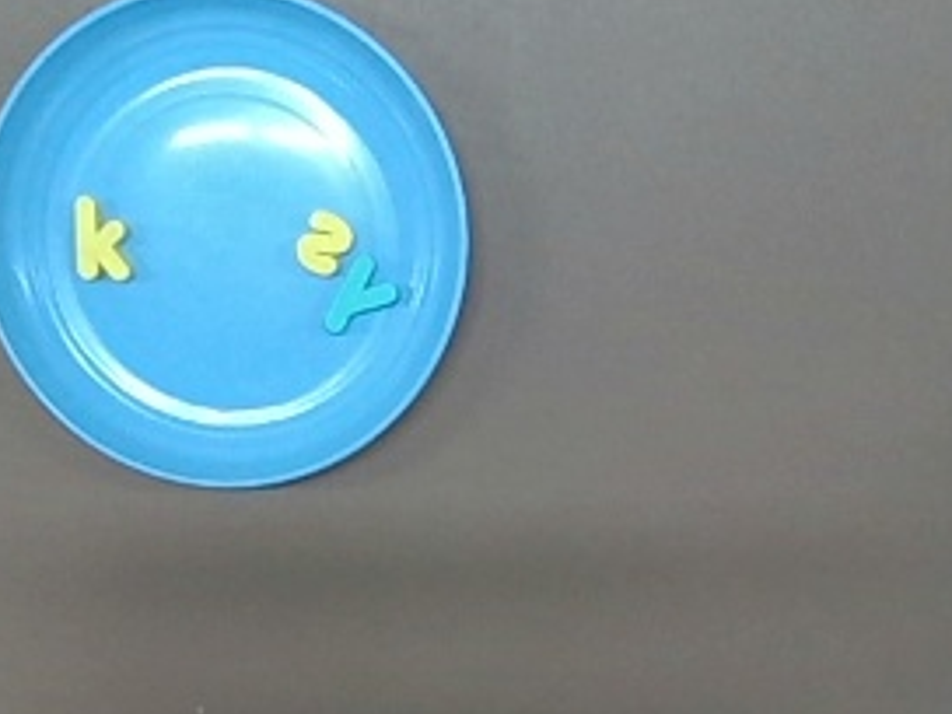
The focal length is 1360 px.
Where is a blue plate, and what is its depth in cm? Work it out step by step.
Position in the image: (218, 197)
Endpoints: (42, 55), (399, 411)
Size in pixels = √((399 − 42)² + (411 − 55)²) = 504 px
Real size ≈ 19.7 cm
Depth = focal length × real size ÷ size in pixels = 1360 × 19.7 ÷ 504 = 53.2 cm
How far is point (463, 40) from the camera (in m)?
0.542
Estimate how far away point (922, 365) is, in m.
0.570
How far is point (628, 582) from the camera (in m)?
0.596
